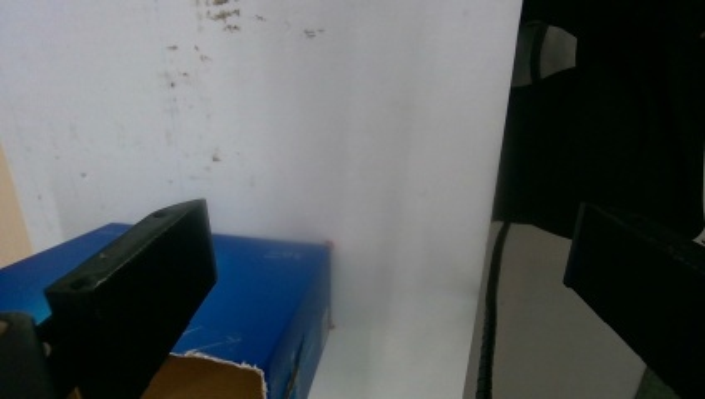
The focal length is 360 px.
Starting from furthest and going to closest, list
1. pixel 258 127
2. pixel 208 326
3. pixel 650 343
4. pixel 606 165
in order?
pixel 606 165 > pixel 258 127 > pixel 208 326 > pixel 650 343

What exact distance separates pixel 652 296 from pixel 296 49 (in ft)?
0.966

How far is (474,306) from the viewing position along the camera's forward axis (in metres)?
0.348

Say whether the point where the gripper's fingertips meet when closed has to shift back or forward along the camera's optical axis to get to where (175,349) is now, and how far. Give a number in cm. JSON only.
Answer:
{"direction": "forward", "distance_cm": 10.0}

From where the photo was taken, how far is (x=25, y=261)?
300mm

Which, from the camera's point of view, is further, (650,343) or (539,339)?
(539,339)

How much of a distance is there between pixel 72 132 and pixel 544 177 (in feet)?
1.650

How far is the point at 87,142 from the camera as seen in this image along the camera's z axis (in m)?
0.361

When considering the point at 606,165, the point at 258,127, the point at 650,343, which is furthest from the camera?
the point at 606,165

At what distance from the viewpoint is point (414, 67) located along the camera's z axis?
293mm

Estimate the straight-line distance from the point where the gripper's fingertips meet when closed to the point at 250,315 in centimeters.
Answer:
17.4

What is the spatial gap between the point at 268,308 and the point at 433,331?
0.185 m

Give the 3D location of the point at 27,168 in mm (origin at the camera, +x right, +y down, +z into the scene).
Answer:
(-348, -33, 383)

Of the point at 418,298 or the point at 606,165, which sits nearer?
the point at 418,298

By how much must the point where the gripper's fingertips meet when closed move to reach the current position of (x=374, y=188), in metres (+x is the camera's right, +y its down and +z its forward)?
(0.010, -0.018, 0.215)

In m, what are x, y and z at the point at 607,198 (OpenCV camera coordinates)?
(0.277, -0.001, 0.390)

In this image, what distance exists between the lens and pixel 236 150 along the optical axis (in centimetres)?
33.9

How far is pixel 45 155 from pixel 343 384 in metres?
0.403

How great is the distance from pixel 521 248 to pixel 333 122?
828 millimetres

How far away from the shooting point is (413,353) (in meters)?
0.376

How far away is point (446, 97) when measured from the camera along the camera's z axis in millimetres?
296

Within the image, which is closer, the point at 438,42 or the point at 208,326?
the point at 208,326

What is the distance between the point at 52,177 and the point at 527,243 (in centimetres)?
98.8

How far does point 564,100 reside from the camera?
40.3 centimetres

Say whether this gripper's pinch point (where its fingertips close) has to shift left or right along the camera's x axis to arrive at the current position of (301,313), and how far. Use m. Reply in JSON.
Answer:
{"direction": "left", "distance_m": 0.048}

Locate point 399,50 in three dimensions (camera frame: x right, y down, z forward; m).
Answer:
(0.038, -0.121, 0.291)

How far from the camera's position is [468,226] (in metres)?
0.326
